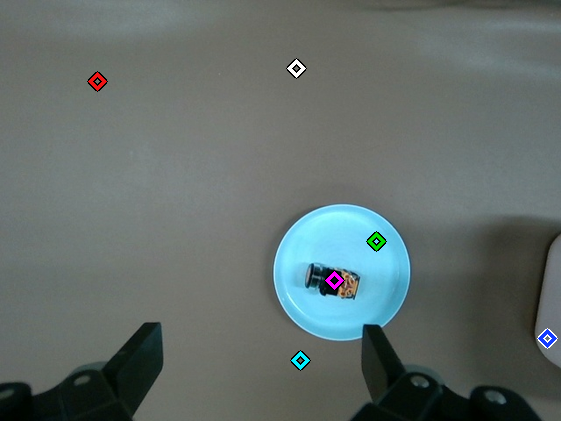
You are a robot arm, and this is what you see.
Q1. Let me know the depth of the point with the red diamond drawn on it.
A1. 46.7 centimeters

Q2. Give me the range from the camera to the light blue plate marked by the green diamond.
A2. 47.4 centimeters

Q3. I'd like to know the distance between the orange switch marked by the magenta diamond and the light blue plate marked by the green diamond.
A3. 8.4 centimeters

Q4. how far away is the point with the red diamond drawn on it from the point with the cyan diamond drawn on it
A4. 48.3 centimeters

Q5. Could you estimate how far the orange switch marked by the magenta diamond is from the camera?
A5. 44.7 centimeters

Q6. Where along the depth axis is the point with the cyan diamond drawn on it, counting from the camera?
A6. 48.2 centimeters

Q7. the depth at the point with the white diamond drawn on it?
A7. 47.1 centimeters

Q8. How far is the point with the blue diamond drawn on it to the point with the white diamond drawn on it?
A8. 49.7 centimeters

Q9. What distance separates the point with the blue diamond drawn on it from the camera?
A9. 45.0 centimeters

